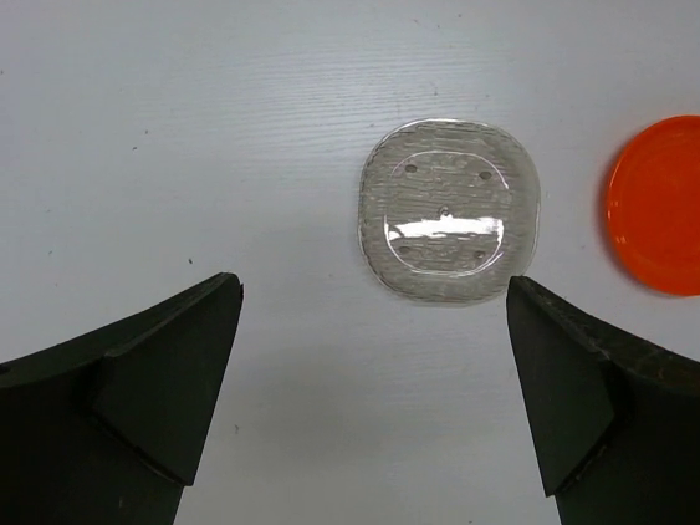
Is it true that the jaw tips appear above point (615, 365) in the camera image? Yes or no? Yes
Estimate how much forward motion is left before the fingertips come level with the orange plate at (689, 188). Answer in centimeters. Roughly 21.2 centimeters
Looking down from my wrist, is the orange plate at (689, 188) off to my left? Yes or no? No
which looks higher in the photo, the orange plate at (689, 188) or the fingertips The orange plate at (689, 188)
